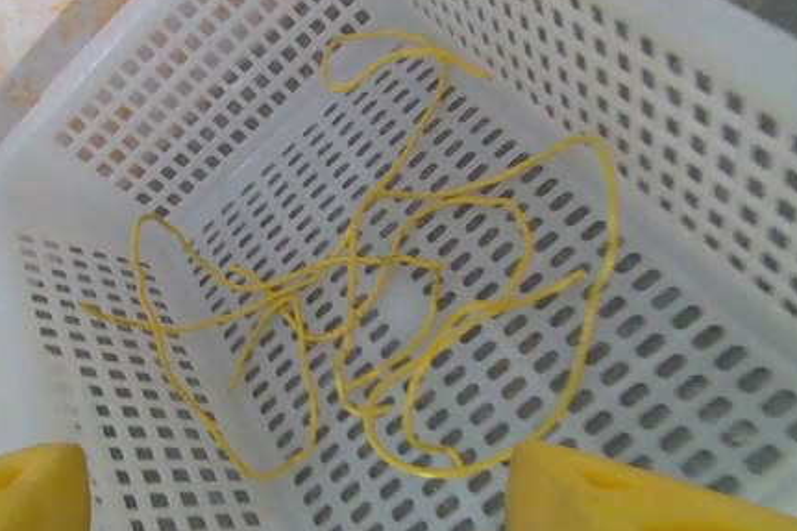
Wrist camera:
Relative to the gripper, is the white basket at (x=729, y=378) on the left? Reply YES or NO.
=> NO.
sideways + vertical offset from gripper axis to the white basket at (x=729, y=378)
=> Right: 0.142 m, down: 0.082 m.
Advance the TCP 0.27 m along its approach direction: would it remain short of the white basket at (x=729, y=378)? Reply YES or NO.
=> NO.
